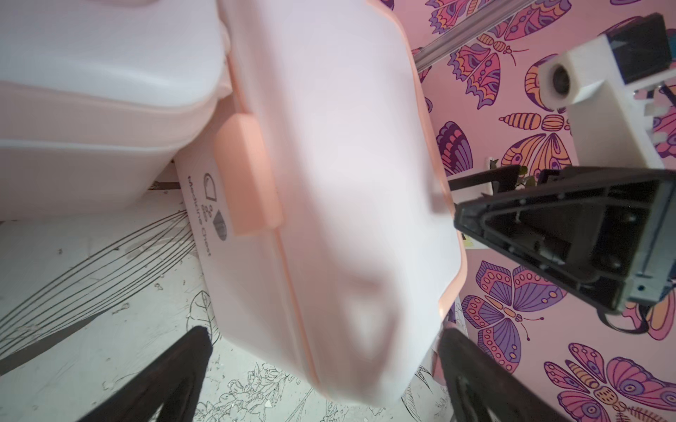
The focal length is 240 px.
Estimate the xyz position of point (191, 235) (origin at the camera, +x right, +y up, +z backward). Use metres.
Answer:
(-0.111, -0.022, -0.194)

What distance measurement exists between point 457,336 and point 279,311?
0.251ft

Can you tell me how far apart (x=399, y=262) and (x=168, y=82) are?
10.8cm

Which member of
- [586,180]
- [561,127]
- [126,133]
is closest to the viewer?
[126,133]

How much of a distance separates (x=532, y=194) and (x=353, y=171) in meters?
0.099

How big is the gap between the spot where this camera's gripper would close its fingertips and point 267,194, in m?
0.060

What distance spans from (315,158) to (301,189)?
13 millimetres

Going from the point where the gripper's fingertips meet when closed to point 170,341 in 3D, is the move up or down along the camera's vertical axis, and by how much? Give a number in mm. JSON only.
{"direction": "down", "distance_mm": 42}

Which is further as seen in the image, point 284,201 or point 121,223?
point 121,223

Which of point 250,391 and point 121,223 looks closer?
point 121,223

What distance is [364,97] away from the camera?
0.391 ft

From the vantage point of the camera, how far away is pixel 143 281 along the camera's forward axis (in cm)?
16.7

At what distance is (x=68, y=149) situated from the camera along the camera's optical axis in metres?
0.058

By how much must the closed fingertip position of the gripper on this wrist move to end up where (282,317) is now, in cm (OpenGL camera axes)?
(-2.1, 0.0, -1.9)

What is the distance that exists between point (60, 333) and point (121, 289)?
3.2cm

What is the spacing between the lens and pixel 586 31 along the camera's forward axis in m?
0.441

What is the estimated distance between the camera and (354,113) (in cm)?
11.1

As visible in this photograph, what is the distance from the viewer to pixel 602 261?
117mm

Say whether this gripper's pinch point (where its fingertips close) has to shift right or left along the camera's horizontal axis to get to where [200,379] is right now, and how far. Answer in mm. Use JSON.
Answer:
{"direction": "left", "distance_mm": 47}

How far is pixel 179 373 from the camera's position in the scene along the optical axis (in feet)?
0.249

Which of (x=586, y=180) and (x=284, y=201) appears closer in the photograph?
(x=284, y=201)

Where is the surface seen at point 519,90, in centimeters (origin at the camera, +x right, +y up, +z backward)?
(41.8, 23.7, -51.2)

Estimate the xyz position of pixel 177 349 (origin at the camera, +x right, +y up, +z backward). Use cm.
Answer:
(-5.0, -4.5, -7.9)

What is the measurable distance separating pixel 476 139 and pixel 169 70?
26.18 inches

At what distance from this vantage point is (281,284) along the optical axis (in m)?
0.108

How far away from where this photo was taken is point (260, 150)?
0.309ft

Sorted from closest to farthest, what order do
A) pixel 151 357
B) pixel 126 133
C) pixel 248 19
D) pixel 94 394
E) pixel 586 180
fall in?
1. pixel 126 133
2. pixel 248 19
3. pixel 586 180
4. pixel 94 394
5. pixel 151 357
